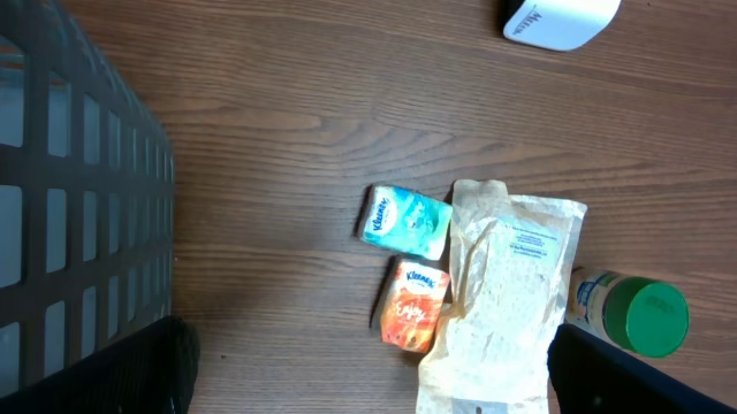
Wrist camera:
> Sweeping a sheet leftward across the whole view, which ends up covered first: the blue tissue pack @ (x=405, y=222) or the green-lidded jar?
The green-lidded jar
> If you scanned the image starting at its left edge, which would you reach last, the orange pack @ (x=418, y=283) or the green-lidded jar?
The green-lidded jar
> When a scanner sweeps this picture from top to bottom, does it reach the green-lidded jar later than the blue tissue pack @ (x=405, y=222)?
Yes
